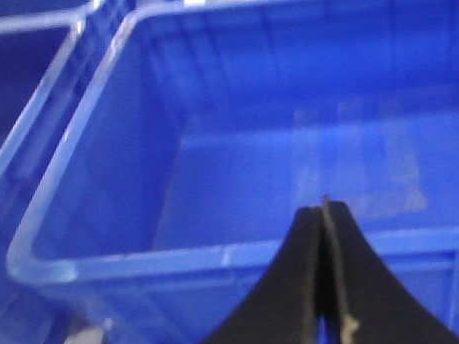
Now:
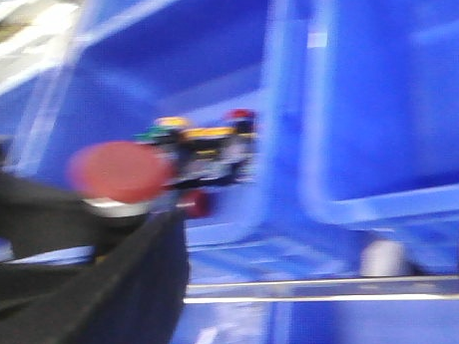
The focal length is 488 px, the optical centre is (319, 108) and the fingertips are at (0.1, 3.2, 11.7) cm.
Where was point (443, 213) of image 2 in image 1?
[145, 280]
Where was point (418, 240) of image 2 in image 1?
[121, 318]
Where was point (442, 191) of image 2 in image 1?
[154, 259]
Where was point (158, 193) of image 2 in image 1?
out of view
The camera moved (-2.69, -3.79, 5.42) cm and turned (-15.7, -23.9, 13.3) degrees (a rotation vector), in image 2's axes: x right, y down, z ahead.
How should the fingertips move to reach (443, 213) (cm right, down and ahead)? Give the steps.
In image 1: (145, 280)
Lens distortion: small
Corrected for the turn = (145, 280) rotated by (15.7, 23.9, -13.3) degrees = (383, 144)
Parallax in y = 144 − 213 = -69 px
Pixels from centre = 144 − 108 = 36 px
Depth = (focal length × move down − pixels from centre × move ahead) ÷ parallax = (488 × (-3.79) − 36 × 5.42) ÷ (-69) = (-1849.52 − 195.12) ÷ (-69) = -2044.64 ÷ (-69) = 29.6 cm
Right of the camera = (x − centre x) × depth ÷ focal length = (443 − 319) × 29.6 ÷ 488 = 7.5 cm
Down from the camera = (y − centre y) × depth ÷ focal length = (213 − 108) × 29.6 ÷ 488 = 6.4 cm
Offset = (right, down, depth) − fingertips = (7.5, 6.4, 29.6) − (0.1, 3.2, 11.7) = (7.4, 3.2, 17.9) cm
Between the fingers? no
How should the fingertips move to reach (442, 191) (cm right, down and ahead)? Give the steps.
In image 1: (154, 259)
Lens distortion: small
Corrected for the turn = (154, 259) rotated by (15.7, 23.9, -13.3) degrees = (386, 125)
Parallax in y = 125 − 191 = -66 px
Pixels from centre = 125 − 108 = 17 px
Depth = (focal length × move down − pixels from centre × move ahead) ÷ parallax = (488 × (-3.79) − 17 × 5.42) ÷ (-66) = (-1849.52 − 92.14) ÷ (-66) = -1941.66 ÷ (-66) = 29.4 cm
Right of the camera = (x − centre x) × depth ÷ focal length = (442 − 319) × 29.4 ÷ 488 = 7.4 cm
Down from the camera = (y − centre y) × depth ÷ focal length = (191 − 108) × 29.4 ÷ 488 = 5.0 cm
Offset = (right, down, depth) − fingertips = (7.4, 5.0, 29.4) − (0.1, 3.2, 11.7) = (7.3, 1.8, 17.7) cm
Between the fingers? no
